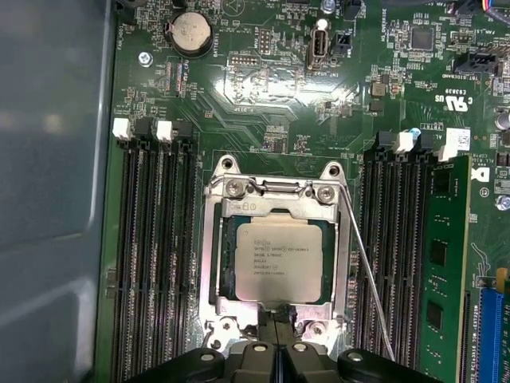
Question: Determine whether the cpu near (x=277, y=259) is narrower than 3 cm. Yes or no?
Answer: no

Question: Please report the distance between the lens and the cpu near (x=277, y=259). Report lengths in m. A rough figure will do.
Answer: 0.16

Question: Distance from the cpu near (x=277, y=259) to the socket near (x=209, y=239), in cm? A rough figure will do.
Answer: 4

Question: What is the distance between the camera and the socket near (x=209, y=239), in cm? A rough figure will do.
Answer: 16

